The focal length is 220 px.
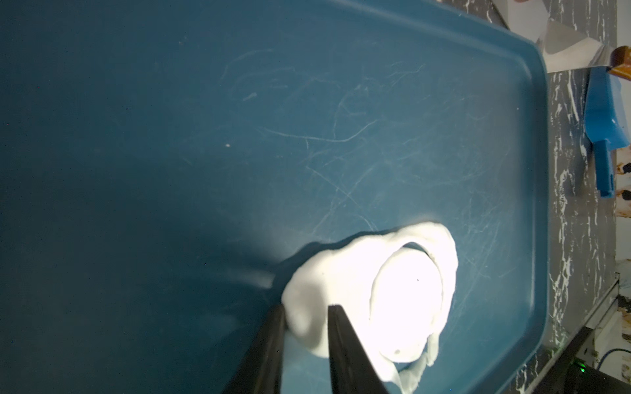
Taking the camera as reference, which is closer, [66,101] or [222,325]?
[66,101]

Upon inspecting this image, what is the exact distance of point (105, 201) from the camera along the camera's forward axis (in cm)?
7.1

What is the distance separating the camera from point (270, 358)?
66mm

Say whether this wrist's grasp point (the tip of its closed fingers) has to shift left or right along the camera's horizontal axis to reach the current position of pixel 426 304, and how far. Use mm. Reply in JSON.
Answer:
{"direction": "right", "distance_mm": 73}

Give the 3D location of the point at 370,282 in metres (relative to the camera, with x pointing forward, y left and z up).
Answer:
(0.115, -0.032, -0.044)

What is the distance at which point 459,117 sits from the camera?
0.155 meters

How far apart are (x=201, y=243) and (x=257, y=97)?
5.9 cm

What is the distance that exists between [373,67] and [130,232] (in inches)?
5.06

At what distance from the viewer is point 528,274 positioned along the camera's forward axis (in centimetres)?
21.8

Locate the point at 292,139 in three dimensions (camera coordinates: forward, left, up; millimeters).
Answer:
(98, 7, 22)

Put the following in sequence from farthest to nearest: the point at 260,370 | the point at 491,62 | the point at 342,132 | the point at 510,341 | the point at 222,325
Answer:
the point at 510,341, the point at 491,62, the point at 342,132, the point at 222,325, the point at 260,370

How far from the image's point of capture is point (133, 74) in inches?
2.88

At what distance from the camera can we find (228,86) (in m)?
0.086

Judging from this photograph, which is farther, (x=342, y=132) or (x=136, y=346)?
(x=342, y=132)

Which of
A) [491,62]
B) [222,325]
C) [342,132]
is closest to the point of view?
[222,325]

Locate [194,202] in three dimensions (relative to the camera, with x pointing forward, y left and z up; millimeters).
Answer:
(82, 42, -4)

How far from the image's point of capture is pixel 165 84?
0.077 m

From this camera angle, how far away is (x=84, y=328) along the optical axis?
6.9 centimetres

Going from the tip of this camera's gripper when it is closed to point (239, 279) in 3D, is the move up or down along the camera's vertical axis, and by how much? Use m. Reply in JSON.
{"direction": "up", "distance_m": 0.017}

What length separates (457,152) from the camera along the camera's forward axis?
154mm

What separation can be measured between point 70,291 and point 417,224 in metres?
0.156

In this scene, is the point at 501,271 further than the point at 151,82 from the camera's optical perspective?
Yes

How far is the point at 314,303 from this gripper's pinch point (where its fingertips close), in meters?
0.007

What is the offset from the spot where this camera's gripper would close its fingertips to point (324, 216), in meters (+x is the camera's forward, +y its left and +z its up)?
(0.012, -0.007, 0.039)

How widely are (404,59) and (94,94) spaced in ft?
0.472

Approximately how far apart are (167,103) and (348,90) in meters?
0.080

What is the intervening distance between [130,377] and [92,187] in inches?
2.40
